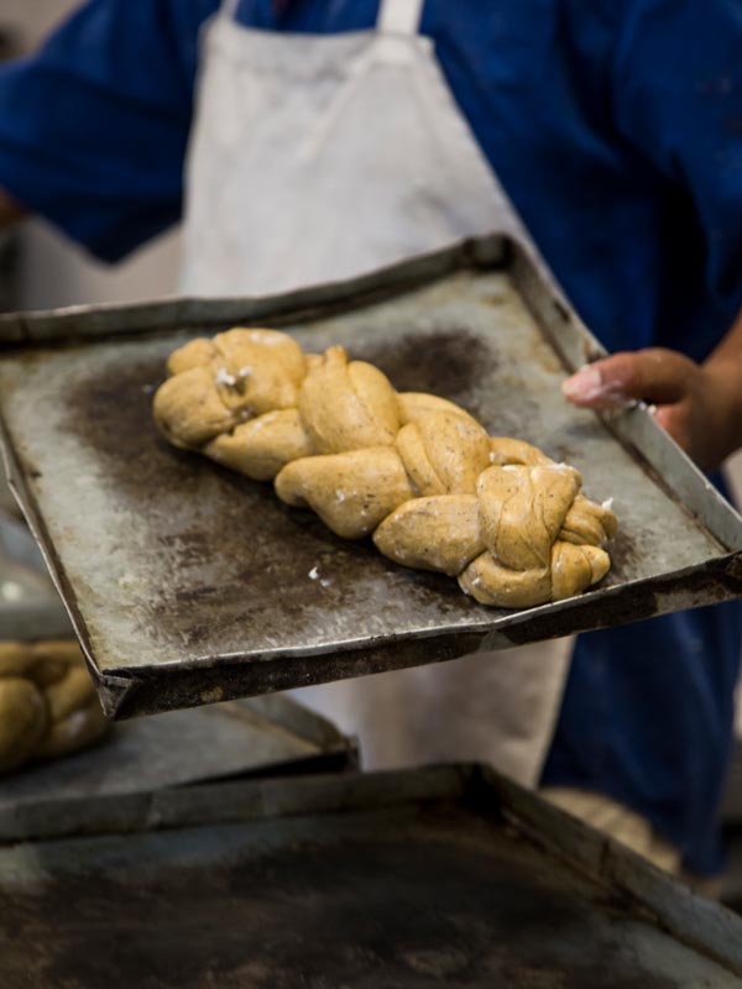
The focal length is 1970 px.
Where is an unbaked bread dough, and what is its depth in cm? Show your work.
Location: (388, 465)
Edge pixels: (170, 365), (607, 569)
Apparent size = √((607 − 170)² + (569 − 365)²) = 482 px
Physical size ≈ 33.0 cm
Distance = focal length × physical size ÷ apparent size = 1970 × 33.0 ÷ 482 = 134.9 cm
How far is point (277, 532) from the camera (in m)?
1.357
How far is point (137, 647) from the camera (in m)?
1.220
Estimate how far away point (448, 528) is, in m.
1.290
